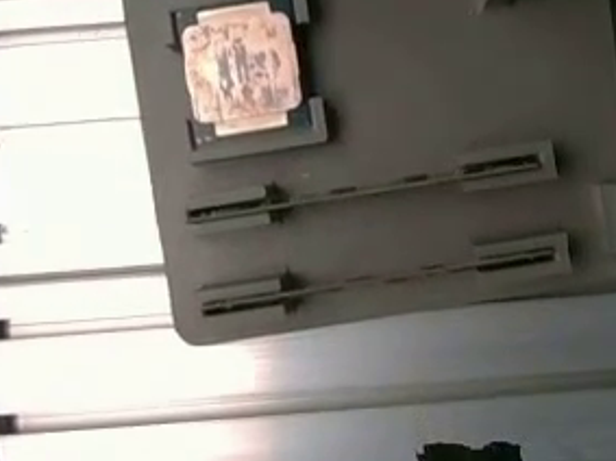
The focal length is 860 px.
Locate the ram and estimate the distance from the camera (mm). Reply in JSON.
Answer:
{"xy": [382, 275], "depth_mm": 344}

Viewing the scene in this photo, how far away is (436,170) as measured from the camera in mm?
340

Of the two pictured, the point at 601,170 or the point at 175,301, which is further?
the point at 175,301

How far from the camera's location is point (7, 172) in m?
0.372

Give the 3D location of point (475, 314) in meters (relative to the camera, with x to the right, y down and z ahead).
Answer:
(0.069, 0.034, 0.346)

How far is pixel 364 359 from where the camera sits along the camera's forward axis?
0.354 m

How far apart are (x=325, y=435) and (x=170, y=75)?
16.0cm

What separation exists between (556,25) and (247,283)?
15.9 cm

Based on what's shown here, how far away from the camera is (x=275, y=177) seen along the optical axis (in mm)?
349

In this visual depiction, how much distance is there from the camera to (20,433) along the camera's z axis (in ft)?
1.237

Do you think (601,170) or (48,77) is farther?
(48,77)

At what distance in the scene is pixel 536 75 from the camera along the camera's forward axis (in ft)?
1.097

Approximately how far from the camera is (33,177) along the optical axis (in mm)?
371

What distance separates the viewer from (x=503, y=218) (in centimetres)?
33.7

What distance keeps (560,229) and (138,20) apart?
0.190 metres

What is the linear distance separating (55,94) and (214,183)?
78 millimetres

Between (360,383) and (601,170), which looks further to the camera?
(360,383)

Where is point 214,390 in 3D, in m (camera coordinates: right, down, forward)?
(-0.037, 0.066, 0.363)
